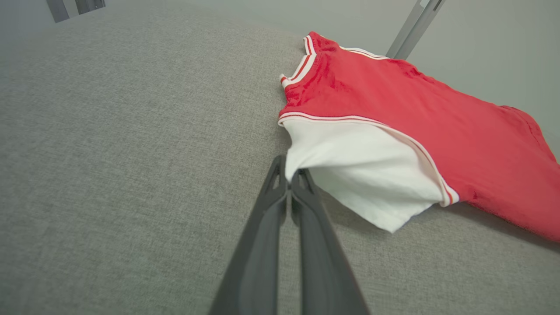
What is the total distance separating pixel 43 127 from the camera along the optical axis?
0.140 meters

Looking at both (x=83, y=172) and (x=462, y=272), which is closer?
(x=83, y=172)

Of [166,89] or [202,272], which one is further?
[166,89]

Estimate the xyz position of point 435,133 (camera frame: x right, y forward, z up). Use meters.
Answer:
(0.173, 0.238, 0.018)

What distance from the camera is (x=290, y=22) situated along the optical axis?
66.8 centimetres

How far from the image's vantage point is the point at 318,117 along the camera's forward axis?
181mm

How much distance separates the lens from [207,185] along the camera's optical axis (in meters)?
0.146

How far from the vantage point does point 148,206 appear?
130 millimetres

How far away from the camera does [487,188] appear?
193 mm

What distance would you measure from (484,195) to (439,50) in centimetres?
69.1

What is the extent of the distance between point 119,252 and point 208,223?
0.049m

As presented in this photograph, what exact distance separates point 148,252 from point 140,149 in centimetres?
7.0

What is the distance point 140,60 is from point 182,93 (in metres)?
0.070

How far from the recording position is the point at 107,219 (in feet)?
0.395

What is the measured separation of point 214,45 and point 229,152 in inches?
6.91

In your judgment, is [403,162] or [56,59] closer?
[403,162]

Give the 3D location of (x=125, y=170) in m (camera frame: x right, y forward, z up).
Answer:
(-0.103, 0.138, -0.014)

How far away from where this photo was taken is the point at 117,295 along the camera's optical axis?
10.4 centimetres

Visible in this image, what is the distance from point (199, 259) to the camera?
4.78 inches

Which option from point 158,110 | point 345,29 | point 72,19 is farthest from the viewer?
point 345,29

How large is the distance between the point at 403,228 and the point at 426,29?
0.730 meters

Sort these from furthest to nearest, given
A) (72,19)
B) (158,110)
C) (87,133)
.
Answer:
(72,19), (158,110), (87,133)

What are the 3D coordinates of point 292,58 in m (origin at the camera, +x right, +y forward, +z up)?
(0.014, 0.296, 0.125)
